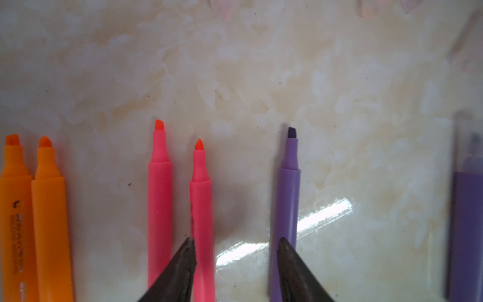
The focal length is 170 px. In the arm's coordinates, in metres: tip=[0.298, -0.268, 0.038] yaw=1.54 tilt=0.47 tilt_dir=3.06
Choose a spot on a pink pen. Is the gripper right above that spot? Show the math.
Pink pen: pixel (160, 193)
Where the gripper would land: (232, 224)
Error right in the picture ≈ -0.048 m
Error up in the picture ≈ 0.024 m
Picture right, in the arm's axes = (cos(yaw), sin(yaw)) = (cos(1.54), sin(1.54)) = (0.031, 1.000)
Picture up, in the arm's axes = (-sin(yaw), cos(yaw)) = (-1.000, 0.031)
Move = error right × picture right + error up × picture up = -0.048 × (0.031, 1.000) + 0.024 × (-1.000, 0.031) = (-0.025, -0.047) m
Target = tip + move = (0.298, -0.268) + (-0.025, -0.047) = (0.273, -0.315) m
Distance to move = √((-0.025)² + (-0.047)²) = 0.053 m
Lined up (within 0.02 m)? 0.053 ≥ 0.02, so no
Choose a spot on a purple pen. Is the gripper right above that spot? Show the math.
Purple pen: pixel (289, 172)
Where the gripper would land: (232, 224)
Error right in the picture ≈ 0.038 m
Error up in the picture ≈ 0.037 m
Picture right, in the arm's axes = (cos(yaw), sin(yaw)) = (cos(1.54), sin(1.54)) = (0.031, 1.000)
Picture up, in the arm's axes = (-sin(yaw), cos(yaw)) = (-1.000, 0.031)
Move = error right × picture right + error up × picture up = 0.038 × (0.031, 1.000) + 0.037 × (-1.000, 0.031) = (-0.036, 0.039) m
Target = tip + move = (0.298, -0.268) + (-0.036, 0.039) = (0.262, -0.229) m
Distance to move = √((-0.036)² + 0.039²) = 0.053 m
Lined up (within 0.02 m)? 0.053 ≥ 0.02, so no
